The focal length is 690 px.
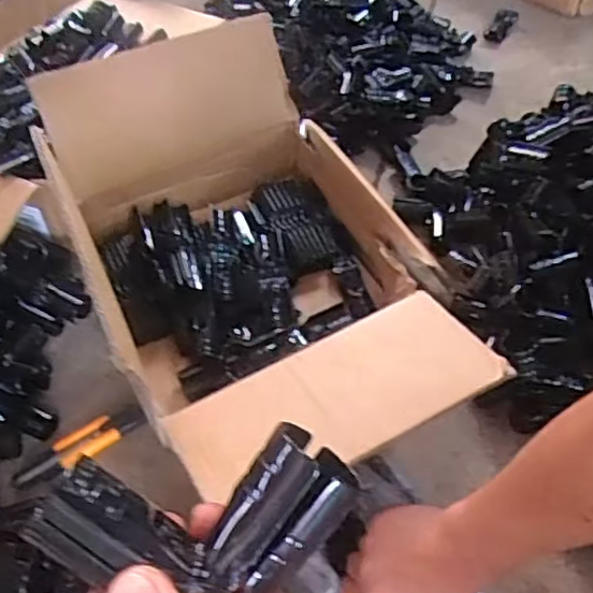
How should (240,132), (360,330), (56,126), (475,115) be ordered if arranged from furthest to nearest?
(475,115) → (240,132) → (56,126) → (360,330)

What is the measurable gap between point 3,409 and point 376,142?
64.1 cm

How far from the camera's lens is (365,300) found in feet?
2.688

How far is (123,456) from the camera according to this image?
30.04 inches

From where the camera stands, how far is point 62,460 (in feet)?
2.460

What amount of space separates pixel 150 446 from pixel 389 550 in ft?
1.008

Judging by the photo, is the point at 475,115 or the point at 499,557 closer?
the point at 499,557

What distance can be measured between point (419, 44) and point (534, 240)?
50.2 cm

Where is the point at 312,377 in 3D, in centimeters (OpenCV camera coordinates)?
(1.4, 7.5, 64.7)

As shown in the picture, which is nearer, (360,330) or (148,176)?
(360,330)

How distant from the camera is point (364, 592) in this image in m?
0.584

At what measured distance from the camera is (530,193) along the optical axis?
2.625 ft

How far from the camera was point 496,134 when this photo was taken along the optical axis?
919 mm

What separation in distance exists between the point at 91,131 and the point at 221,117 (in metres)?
0.158

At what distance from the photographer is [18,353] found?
79.8cm

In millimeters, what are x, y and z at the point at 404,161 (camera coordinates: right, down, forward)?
(155, -196, 997)

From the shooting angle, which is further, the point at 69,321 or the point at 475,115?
the point at 475,115

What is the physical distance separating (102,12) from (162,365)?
61.4 cm

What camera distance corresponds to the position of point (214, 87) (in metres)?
0.805

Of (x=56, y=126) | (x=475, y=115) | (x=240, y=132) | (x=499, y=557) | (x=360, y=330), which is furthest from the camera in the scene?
(x=475, y=115)

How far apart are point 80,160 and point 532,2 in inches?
36.09

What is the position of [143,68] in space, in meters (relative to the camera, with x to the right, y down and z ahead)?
(-0.174, -0.260, 0.758)

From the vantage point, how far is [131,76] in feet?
2.486
